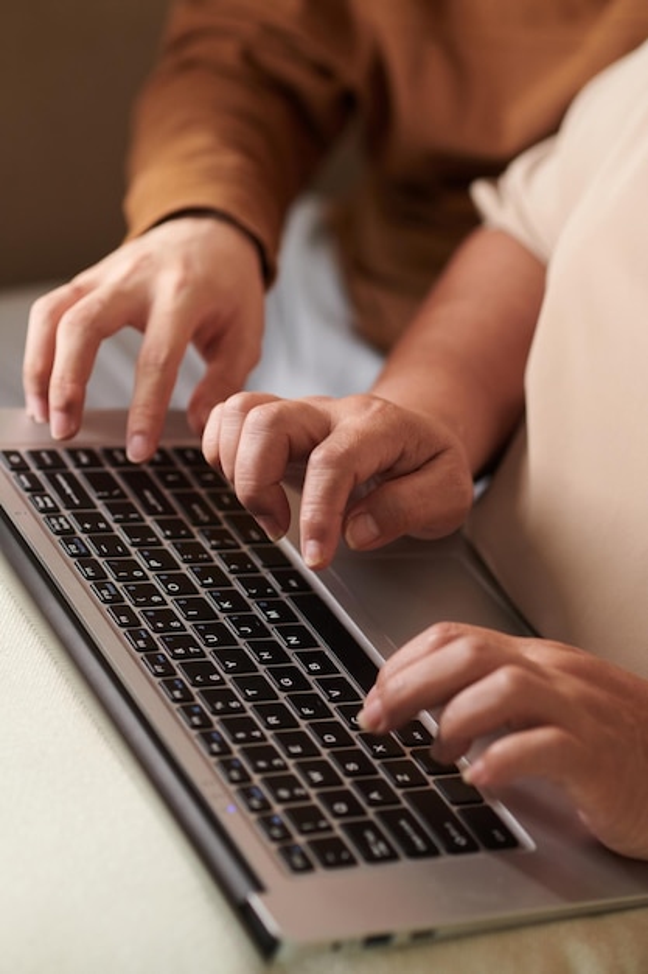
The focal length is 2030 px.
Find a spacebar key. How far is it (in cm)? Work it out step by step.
Pixel: (337, 638)
Edges: (300, 593), (373, 683)
Size in the image = sqrt((373 - 300)^2 + (683 - 593)^2) = 116 px
Real size ≈ 5.8 cm
Distance = focal length * real size / size in the image = 2030 * 5.8 / 116 = 101.5 cm
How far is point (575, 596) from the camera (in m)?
1.07
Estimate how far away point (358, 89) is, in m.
1.47
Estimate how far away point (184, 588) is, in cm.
102.2
